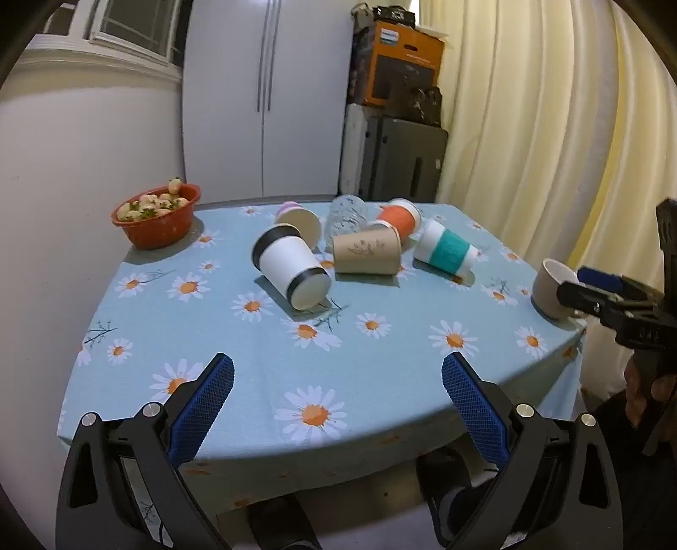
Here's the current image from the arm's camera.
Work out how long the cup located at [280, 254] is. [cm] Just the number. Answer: 10.9
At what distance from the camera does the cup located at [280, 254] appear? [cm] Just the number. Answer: 29.3
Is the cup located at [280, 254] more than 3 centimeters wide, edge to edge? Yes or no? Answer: Yes.
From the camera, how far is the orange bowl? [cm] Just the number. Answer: 35.4
